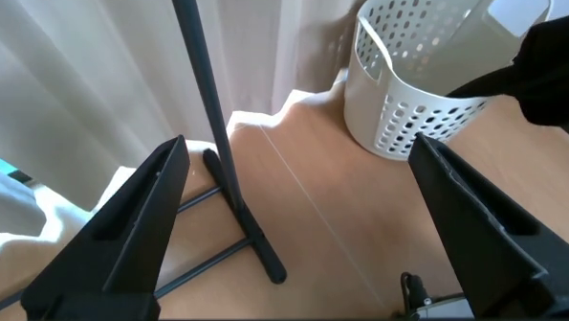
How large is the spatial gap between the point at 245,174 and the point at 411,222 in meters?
0.466

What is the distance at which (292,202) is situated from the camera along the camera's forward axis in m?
0.852

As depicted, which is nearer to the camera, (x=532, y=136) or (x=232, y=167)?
(x=232, y=167)

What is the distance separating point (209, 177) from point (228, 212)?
114mm

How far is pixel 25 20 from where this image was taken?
1.310ft

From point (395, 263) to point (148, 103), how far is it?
704 millimetres

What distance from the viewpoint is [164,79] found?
26.07 inches

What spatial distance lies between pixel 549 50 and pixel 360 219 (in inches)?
20.42

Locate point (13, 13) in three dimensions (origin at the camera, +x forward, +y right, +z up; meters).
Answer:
(0.393, -0.349, 0.189)

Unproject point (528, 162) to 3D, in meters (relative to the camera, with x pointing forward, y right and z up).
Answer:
(0.936, 0.722, -0.005)

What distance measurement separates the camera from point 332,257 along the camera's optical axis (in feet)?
2.570

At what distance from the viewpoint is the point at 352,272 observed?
0.768m

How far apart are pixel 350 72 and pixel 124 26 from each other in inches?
19.97

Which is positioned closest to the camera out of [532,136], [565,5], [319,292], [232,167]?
[232,167]

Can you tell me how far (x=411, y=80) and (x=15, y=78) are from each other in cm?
100.5

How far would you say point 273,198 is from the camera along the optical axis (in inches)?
33.67

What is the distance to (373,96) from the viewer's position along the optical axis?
714 mm

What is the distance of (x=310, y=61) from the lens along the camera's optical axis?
0.888m

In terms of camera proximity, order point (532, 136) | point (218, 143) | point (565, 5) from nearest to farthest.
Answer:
point (218, 143) < point (565, 5) < point (532, 136)

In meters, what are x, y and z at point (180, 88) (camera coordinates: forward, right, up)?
(0.685, -0.230, 0.159)

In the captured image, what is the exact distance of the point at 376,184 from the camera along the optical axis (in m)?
0.885

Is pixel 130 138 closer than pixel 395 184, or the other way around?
pixel 130 138
